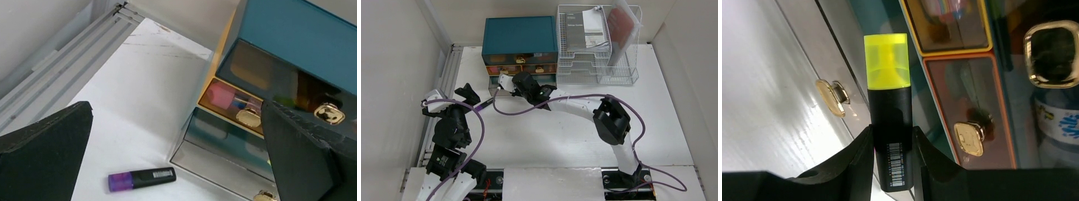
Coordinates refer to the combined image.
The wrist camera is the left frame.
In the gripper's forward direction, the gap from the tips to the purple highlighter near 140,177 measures 7.1 cm.
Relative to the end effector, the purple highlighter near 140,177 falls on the left.
